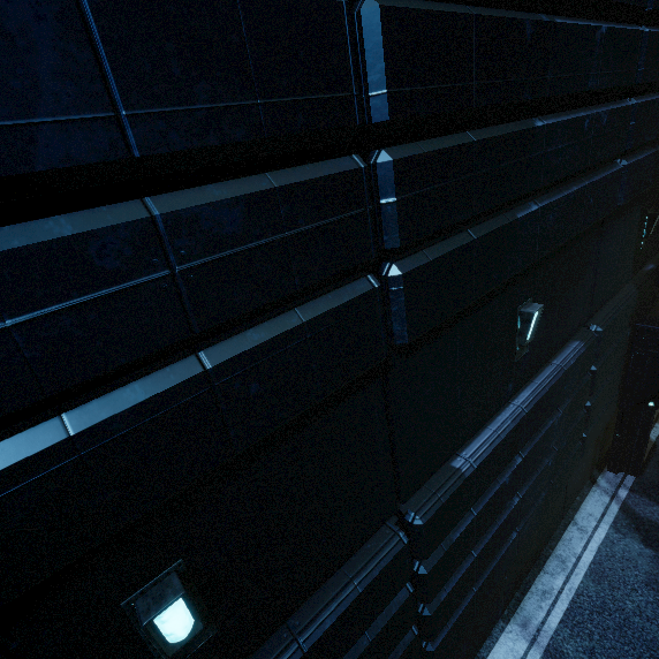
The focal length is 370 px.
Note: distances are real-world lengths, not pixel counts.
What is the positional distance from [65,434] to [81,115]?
1502 millimetres

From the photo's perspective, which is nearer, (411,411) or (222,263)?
(222,263)

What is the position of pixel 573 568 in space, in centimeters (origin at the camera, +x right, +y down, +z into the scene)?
(589, 580, 933)

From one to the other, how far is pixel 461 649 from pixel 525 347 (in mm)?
6018

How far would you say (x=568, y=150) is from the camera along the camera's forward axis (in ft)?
15.7

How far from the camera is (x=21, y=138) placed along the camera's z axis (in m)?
1.44

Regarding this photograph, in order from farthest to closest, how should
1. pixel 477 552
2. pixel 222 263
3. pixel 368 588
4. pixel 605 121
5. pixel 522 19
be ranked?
pixel 477 552, pixel 605 121, pixel 368 588, pixel 522 19, pixel 222 263

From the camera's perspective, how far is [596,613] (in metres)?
8.46

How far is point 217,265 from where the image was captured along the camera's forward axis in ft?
6.90

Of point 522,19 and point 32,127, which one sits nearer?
point 32,127

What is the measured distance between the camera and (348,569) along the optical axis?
4.12m

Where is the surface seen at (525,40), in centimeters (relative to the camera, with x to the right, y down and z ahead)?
(190, -281, 362)

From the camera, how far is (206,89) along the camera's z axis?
185 centimetres

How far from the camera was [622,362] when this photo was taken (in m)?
9.80

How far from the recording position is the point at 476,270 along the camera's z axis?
4001mm

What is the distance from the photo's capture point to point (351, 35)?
2.33 meters

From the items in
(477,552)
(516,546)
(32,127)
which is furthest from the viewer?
(516,546)

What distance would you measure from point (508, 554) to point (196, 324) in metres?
7.75

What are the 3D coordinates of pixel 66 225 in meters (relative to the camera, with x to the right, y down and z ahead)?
(-1.21, -0.48, 1.63)

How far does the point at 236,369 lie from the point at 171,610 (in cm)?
172

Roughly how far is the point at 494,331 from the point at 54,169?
5.00 metres

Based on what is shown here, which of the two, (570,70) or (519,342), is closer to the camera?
(570,70)

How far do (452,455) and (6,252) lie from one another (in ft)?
16.9
